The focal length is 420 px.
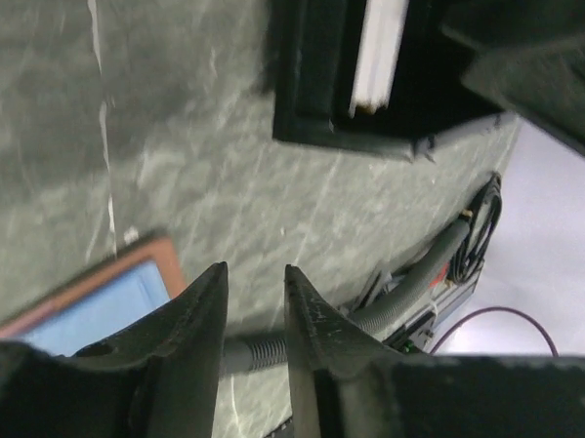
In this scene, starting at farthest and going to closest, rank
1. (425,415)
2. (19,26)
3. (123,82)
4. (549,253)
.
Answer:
1. (549,253)
2. (123,82)
3. (19,26)
4. (425,415)

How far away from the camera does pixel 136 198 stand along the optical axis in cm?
19.0

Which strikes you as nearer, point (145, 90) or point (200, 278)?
point (200, 278)

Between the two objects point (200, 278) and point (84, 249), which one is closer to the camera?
point (200, 278)

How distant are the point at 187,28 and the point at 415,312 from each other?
1.657 ft

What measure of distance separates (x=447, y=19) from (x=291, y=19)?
0.083 meters

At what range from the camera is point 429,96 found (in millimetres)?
246

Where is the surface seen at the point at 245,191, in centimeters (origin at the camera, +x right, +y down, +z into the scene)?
(-2.7, -1.6, 24.2)

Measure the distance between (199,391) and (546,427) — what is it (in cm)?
7.1

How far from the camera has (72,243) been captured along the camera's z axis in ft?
0.575

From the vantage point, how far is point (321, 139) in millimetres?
199

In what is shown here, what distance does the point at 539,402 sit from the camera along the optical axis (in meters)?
0.032

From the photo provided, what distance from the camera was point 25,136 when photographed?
0.146 metres

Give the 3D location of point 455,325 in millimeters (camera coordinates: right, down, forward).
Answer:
(304, 199, 799)

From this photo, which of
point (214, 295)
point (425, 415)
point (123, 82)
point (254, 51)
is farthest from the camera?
point (254, 51)

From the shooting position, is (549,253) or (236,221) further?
(549,253)

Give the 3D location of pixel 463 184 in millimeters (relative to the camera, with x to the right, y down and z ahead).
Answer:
(206, -41, 519)

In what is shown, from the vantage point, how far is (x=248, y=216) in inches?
9.94

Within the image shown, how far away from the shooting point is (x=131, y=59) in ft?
0.537

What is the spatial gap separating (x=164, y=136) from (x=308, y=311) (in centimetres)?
12.5

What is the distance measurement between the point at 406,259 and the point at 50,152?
395 mm

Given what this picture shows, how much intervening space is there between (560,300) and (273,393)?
1.775 ft

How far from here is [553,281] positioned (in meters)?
0.684
